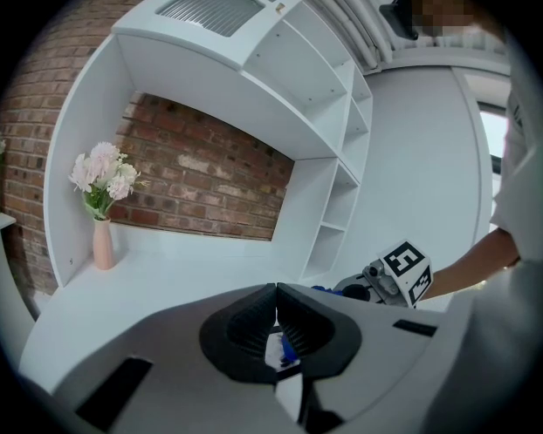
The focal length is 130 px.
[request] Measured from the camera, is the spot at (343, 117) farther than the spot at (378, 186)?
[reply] nope
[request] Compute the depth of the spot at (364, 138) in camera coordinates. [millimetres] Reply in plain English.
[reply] In this image, the depth of the spot at (364, 138) is roughly 592 mm.
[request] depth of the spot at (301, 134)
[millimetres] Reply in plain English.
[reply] The distance from the camera to the spot at (301, 134) is 377 mm.
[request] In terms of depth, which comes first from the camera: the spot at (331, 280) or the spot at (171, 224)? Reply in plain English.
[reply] In this photo, of the spot at (331, 280) and the spot at (171, 224), the one closer to the camera is the spot at (171, 224).
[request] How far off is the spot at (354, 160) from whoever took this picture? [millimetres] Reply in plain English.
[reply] The range from the camera to the spot at (354, 160) is 632 mm.
